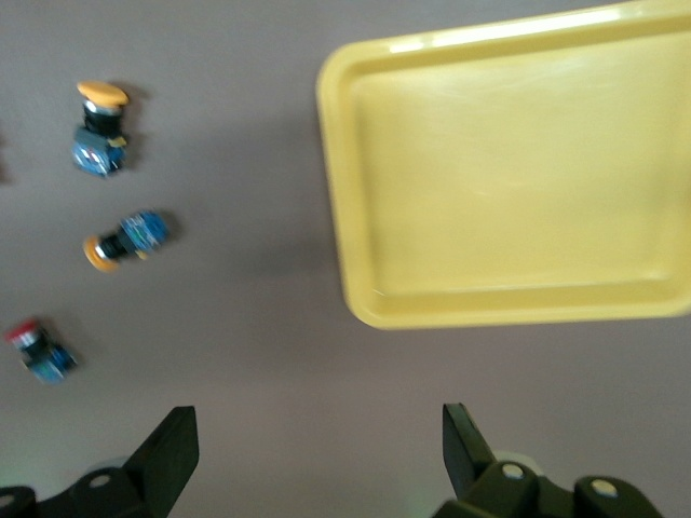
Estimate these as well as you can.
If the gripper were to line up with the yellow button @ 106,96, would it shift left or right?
Going by the photo, left.
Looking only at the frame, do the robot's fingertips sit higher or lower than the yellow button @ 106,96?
In the frame, the robot's fingertips appear lower than the yellow button @ 106,96.
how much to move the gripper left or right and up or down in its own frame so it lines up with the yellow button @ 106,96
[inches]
Move the gripper 8.0 in left and 7.2 in up.
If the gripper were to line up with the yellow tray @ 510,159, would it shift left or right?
Going by the photo, right.
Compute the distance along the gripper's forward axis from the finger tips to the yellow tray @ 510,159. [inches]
That'd be 8.7 in.
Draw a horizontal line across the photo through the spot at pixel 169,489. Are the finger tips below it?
No.
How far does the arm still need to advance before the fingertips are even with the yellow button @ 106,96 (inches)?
9.1 in forward.
